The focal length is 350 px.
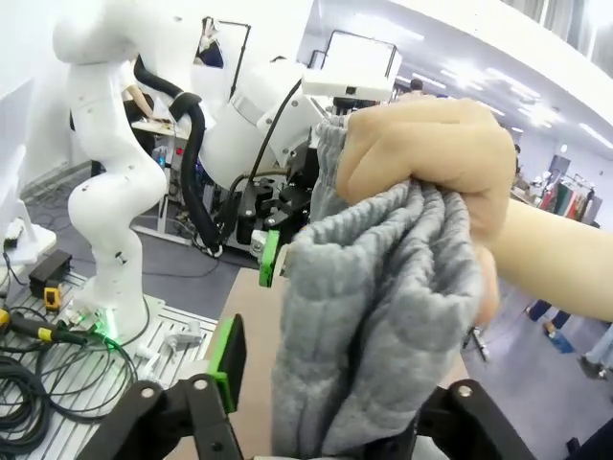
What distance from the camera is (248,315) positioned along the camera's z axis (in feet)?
2.418

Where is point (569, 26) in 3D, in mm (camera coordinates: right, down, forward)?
(2988, -2431, 2559)

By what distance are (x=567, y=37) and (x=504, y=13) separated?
837 mm

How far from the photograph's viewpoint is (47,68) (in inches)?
83.74

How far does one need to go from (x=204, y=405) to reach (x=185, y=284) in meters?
2.213

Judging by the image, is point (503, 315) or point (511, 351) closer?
point (511, 351)

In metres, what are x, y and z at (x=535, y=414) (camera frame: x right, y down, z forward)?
(1.541, 1.174, 1.766)

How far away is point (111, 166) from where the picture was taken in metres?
0.615

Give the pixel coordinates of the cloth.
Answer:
(374,317)

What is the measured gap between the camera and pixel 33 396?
47.9cm

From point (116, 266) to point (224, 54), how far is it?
2088 millimetres

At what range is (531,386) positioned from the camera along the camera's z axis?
6.633 feet

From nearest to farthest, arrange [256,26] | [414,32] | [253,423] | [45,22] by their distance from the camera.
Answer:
1. [253,423]
2. [45,22]
3. [256,26]
4. [414,32]

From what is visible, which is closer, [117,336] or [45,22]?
[117,336]

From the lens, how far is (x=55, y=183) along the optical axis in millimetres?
2765

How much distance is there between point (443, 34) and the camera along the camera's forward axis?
387.1 cm

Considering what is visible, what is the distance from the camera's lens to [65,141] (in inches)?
112.12

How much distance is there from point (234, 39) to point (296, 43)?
1.758m
